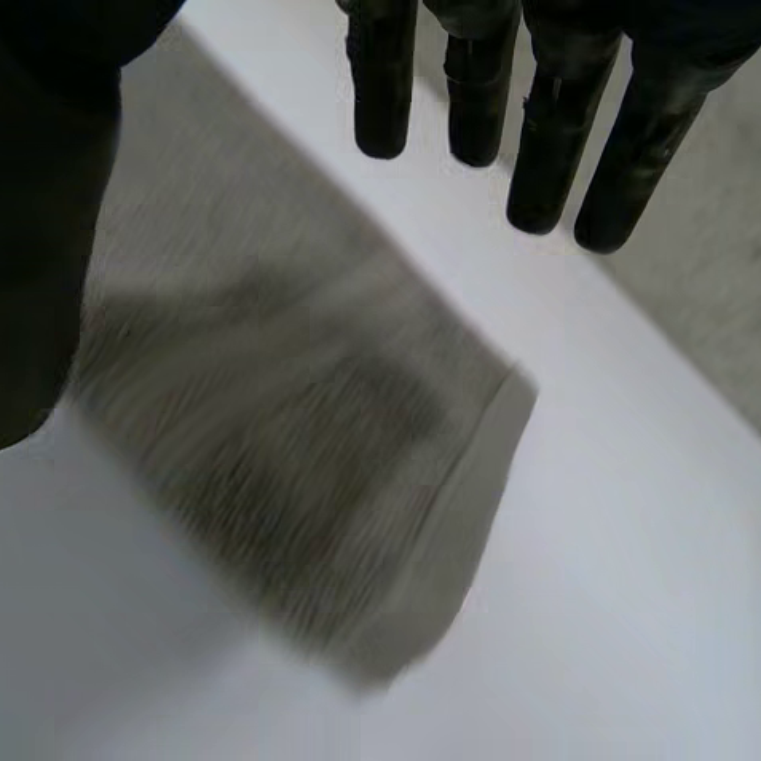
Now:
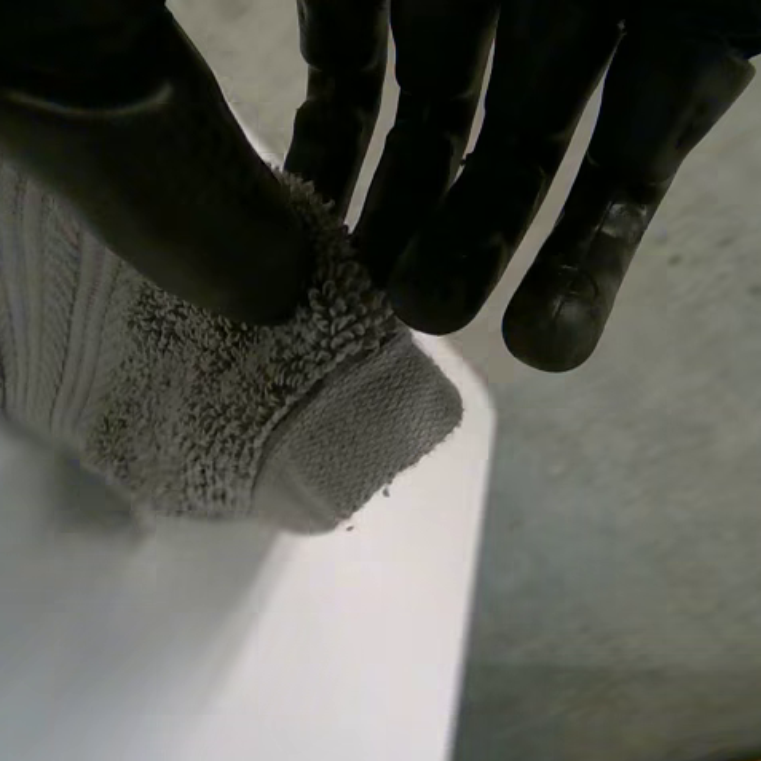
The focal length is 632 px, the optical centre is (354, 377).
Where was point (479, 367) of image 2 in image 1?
out of view
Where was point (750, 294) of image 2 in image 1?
out of view
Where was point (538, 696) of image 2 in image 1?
out of view
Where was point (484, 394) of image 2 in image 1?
out of view
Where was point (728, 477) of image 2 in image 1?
out of view
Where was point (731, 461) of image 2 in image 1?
out of view
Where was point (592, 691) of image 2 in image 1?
out of view
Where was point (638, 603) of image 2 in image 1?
out of view
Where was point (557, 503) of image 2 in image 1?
out of view
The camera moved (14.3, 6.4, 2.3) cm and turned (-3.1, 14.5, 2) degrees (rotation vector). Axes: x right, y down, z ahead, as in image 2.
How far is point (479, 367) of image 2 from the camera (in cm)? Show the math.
In image 1: out of view, so can't triangulate
Depth ≈ 64.0 cm
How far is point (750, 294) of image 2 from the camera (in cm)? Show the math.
In image 1: out of view, so can't triangulate
Depth ≈ 54.5 cm
